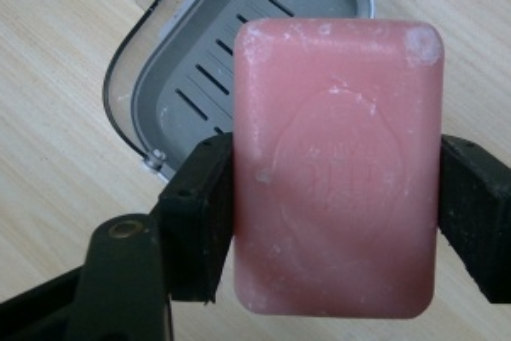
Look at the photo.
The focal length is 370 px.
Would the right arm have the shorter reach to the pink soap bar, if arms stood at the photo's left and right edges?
yes
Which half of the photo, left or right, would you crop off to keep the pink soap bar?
left
